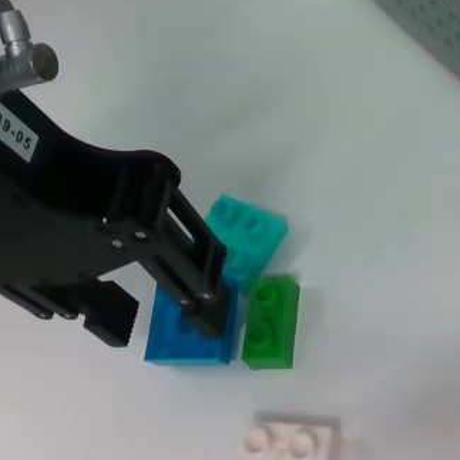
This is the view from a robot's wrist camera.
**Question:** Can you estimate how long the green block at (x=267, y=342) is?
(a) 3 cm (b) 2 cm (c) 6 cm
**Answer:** a

